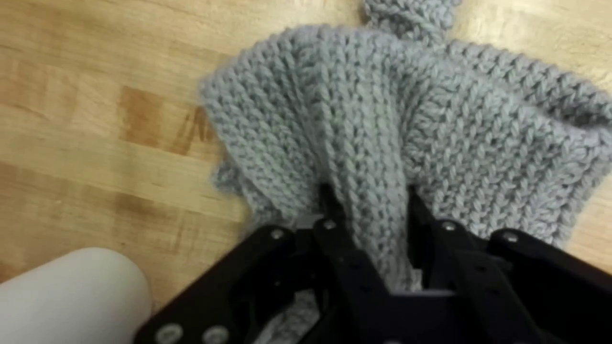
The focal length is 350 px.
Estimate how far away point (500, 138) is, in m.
0.152
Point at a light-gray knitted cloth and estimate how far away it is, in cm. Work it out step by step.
Location: (375, 109)
Edges: (223, 189), (595, 87)
Apparent size = √((595 − 223)² + (189 − 87)²) = 386 px
Physical size ≈ 17.6 cm
Depth = focal length × physical size / apparent size = 350 × 17.6 / 386 = 16.0 cm
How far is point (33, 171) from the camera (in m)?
0.178
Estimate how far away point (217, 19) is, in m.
0.165
